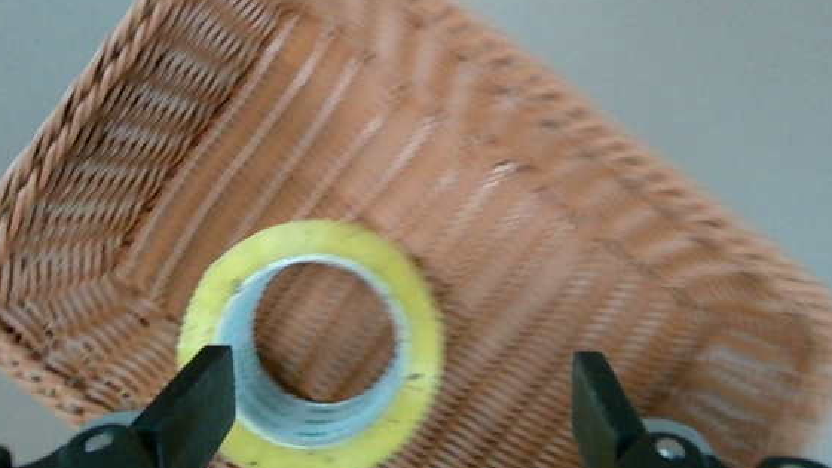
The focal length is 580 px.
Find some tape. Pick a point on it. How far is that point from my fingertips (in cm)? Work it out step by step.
Where the fingertips would meet: at (403, 381), depth ≈ 16.4 cm
Tape: at (288, 439), depth ≈ 24.6 cm
Ahead = object depth − fingertip depth = 24.6 − 16.4 = 8.2 cm
Right of the fingertips ≈ -5.5 cm
Down from the fingertips ≈ 5.6 cm
Straight-line distance = √(ahead² + right² + down²) = √(8.2² + (-5.5)² + 5.6²) = 11.4 cm
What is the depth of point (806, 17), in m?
0.31
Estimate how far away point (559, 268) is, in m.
0.30
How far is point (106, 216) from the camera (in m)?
0.29
